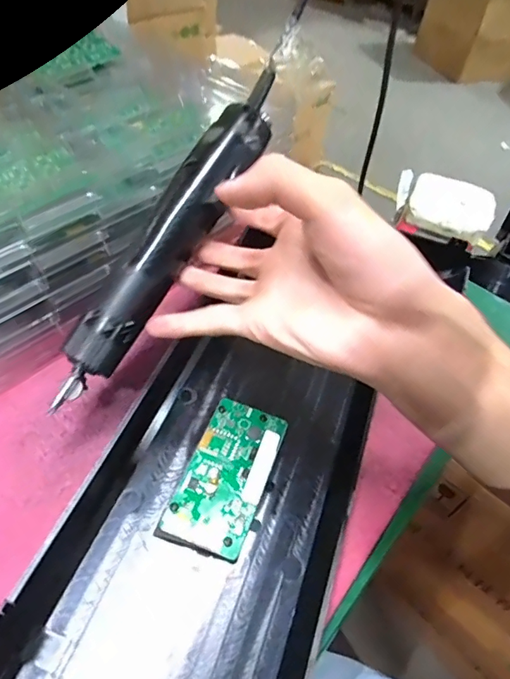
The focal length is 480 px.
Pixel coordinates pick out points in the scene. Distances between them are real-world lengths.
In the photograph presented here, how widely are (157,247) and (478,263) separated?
1.565 ft

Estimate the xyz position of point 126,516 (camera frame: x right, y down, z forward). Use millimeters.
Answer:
(-75, 103, 281)

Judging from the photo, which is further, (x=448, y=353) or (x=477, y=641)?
(x=477, y=641)

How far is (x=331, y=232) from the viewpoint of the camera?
0.20m

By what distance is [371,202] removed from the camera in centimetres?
204.7

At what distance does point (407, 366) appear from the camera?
8.16 inches

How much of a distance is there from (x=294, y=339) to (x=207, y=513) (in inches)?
4.80

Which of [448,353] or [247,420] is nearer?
[448,353]

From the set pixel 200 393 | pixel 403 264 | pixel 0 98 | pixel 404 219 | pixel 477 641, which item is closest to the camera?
pixel 403 264

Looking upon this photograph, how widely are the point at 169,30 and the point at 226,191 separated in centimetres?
117.5

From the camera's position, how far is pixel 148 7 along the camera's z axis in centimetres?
111.1

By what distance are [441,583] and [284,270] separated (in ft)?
2.38

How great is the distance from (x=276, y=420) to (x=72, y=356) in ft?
0.44

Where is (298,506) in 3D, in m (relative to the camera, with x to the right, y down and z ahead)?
(0.027, 0.102, 0.296)

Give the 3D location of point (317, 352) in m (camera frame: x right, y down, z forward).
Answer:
(0.028, 0.006, 0.219)

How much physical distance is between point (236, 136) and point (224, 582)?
0.27 meters

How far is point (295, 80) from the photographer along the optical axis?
5.152ft

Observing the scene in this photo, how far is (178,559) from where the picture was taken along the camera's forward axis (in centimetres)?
27.0

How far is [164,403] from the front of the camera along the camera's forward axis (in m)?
0.33

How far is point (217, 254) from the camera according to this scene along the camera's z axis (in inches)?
12.42

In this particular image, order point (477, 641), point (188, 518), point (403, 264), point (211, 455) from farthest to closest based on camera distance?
point (477, 641), point (211, 455), point (188, 518), point (403, 264)

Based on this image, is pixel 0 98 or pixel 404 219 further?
pixel 404 219

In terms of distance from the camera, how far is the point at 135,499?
0.942 ft
